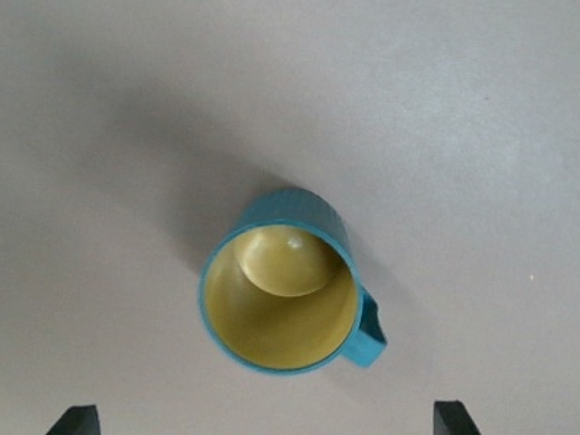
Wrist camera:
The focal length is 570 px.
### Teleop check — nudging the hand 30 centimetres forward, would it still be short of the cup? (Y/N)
N

